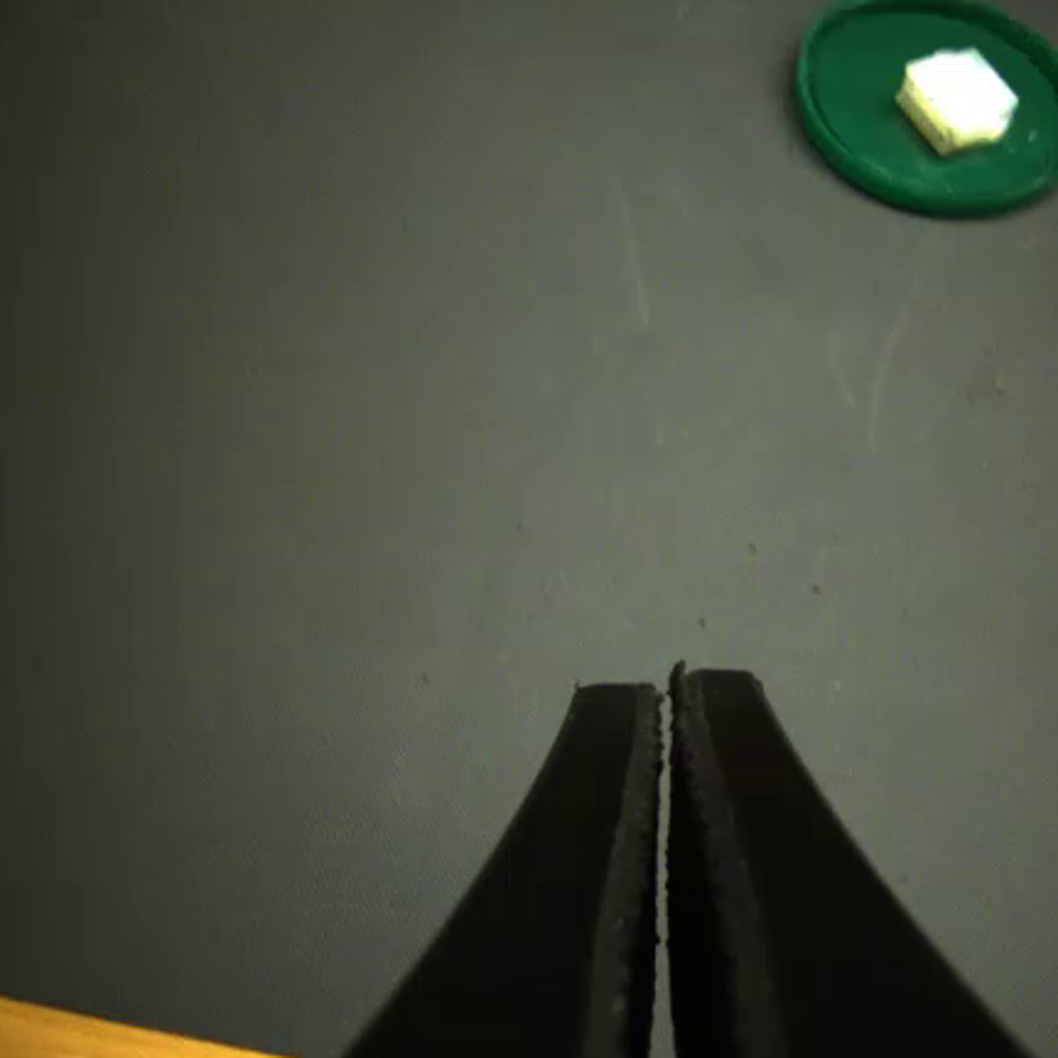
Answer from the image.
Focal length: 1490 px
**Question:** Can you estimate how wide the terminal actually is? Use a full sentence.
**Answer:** A grasp on the terminal requires a jaw opening of about 1.2 inches.

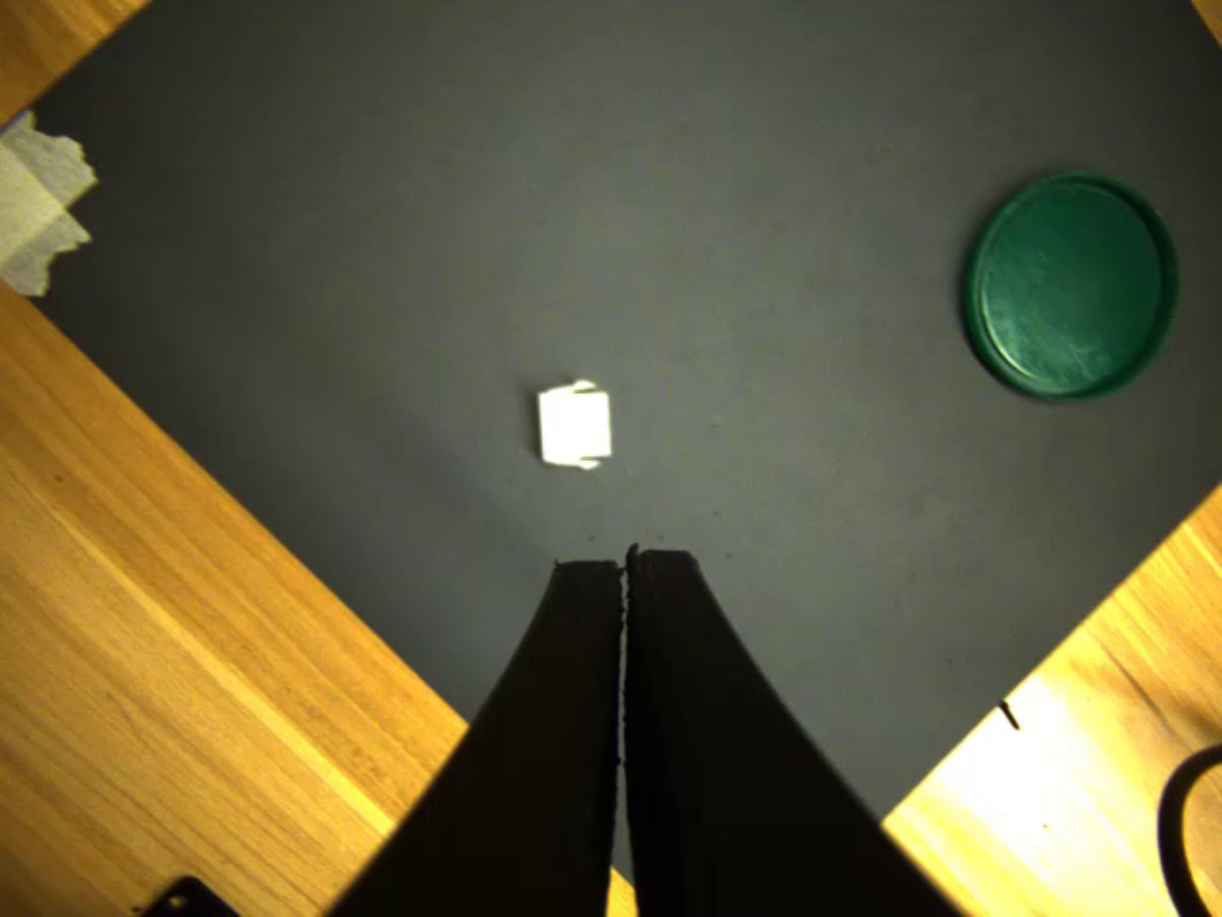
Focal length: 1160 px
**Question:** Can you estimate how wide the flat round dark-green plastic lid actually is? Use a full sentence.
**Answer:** A grasp on the flat round dark-green plastic lid requires a jaw opening of about 2.8 inches.

